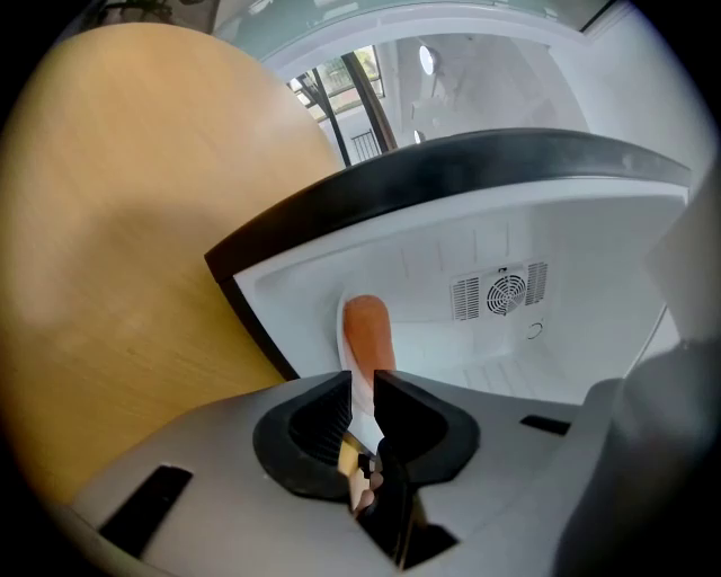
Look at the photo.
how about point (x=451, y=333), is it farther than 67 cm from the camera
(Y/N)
N
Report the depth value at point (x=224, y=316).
11.8 cm
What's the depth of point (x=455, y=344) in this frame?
33.3 cm
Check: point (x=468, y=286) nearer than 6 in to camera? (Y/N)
N
